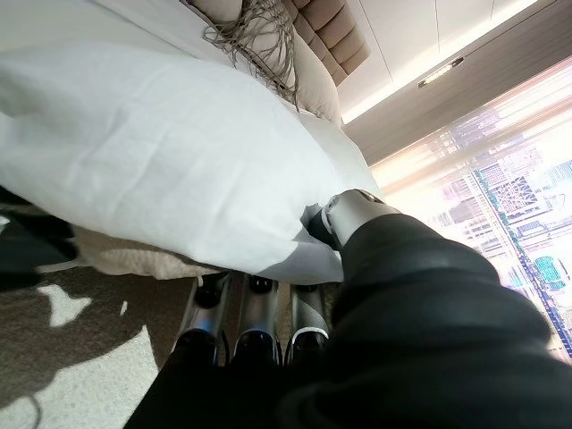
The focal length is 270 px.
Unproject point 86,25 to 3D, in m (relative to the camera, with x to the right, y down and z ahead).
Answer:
(-0.301, -0.300, 0.408)

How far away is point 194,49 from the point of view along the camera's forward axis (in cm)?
63.6

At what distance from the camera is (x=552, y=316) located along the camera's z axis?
1.587 meters

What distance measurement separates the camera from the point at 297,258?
106 mm

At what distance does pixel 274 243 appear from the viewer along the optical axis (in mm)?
102

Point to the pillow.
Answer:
(153,152)

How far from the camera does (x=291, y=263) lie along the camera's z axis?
4.16 inches

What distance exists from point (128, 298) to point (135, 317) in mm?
19

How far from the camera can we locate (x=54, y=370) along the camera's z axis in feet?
0.699

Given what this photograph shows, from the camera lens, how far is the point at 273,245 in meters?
0.101

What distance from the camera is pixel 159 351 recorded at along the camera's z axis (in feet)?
0.880

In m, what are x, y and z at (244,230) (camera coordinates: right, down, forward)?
(-0.014, 0.004, 0.097)

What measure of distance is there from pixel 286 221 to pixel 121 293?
0.232 metres
